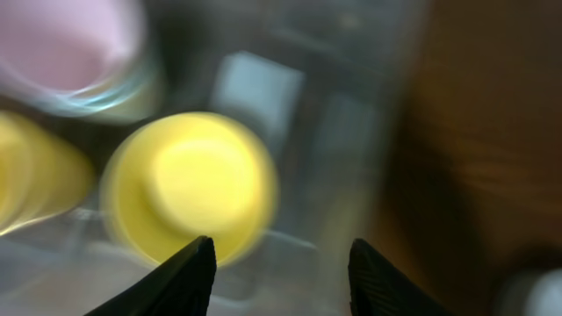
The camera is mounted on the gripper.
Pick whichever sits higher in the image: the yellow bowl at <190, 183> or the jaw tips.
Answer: The yellow bowl at <190, 183>
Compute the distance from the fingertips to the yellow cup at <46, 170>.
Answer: About 15.4 cm
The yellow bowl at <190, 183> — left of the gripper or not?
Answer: Yes
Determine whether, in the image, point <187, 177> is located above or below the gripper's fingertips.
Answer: Above
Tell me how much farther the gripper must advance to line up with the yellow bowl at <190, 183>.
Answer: About 15.5 cm
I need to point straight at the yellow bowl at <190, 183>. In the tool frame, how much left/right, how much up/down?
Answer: Left: 8.2 cm, then down: 6.0 cm
